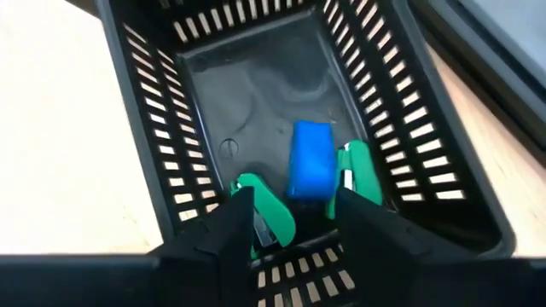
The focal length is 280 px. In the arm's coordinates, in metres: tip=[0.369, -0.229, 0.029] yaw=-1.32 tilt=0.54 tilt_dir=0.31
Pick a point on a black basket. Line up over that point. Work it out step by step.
Black basket: at (397, 112)
Spot straight below the gripper: (295, 200)
Error right in the picture: about 0.045 m
Error up in the picture: about 0.038 m
Picture right, in the arm's axes = (cos(yaw), sin(yaw)) = (cos(-1.32), sin(-1.32)) = (0.248, -0.969)
Picture up, in the arm's axes = (-sin(yaw), cos(yaw)) = (0.969, 0.248)
Move = error right * picture right + error up * picture up = 0.045 * (0.248, -0.969) + 0.038 * (0.969, 0.248) = (0.048, -0.034) m
Target = tip + move = (0.369, -0.229) + (0.048, -0.034) = (0.417, -0.263) m
Distance to move = sqrt(0.048^2 + (-0.034)^2) = 0.059 m
Lined up before moving (within 0.02 m)? 0.059 >= 0.02, so no
